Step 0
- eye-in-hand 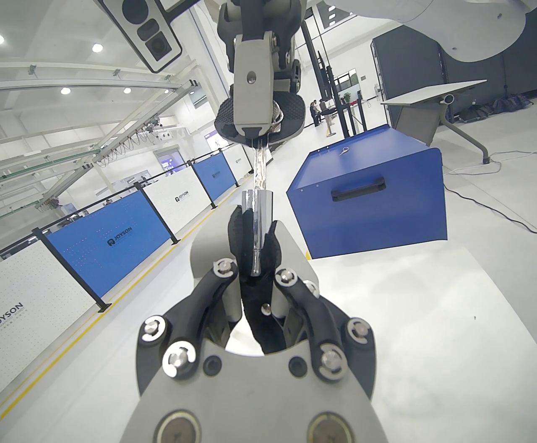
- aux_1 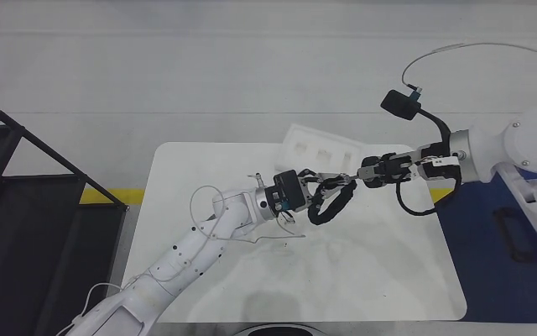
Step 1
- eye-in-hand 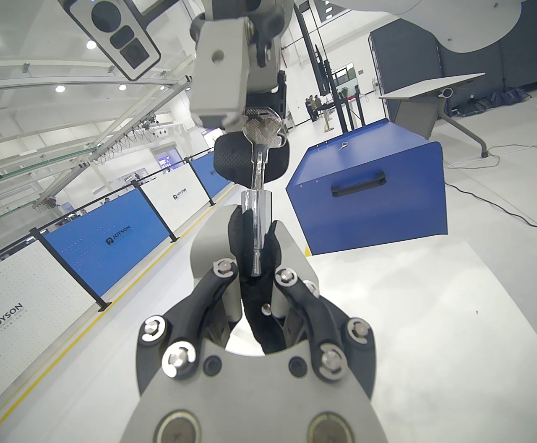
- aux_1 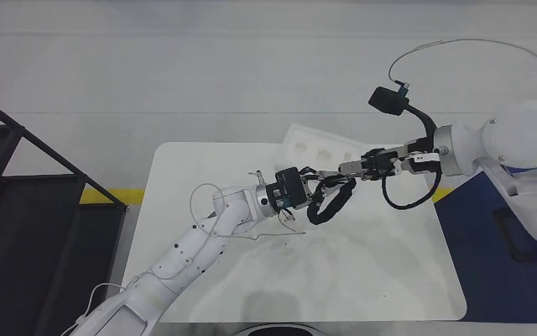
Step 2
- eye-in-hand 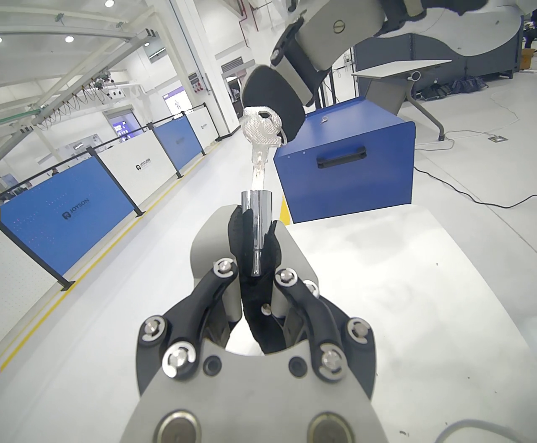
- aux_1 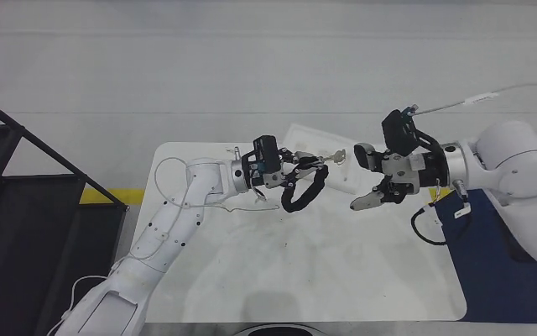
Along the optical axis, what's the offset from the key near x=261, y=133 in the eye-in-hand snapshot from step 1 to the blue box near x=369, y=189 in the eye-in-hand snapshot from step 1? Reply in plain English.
by 16.6 inches
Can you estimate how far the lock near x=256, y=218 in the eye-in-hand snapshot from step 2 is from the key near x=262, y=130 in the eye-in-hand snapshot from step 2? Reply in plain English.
Around 2.3 inches, point to point.
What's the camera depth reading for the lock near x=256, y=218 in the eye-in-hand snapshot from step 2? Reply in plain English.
The depth is 4.5 inches.
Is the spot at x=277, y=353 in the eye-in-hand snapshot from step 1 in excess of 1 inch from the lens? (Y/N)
Y
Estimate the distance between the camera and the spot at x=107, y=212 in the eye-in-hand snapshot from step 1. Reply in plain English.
The spot at x=107, y=212 in the eye-in-hand snapshot from step 1 sits about 104.6 inches away.
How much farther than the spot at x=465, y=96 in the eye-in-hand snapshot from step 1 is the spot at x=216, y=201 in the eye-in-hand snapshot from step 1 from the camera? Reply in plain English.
83.2 inches, approximately.
